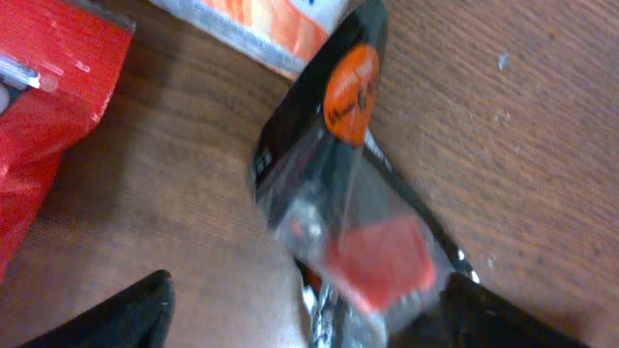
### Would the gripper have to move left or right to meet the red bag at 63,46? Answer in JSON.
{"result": "left"}

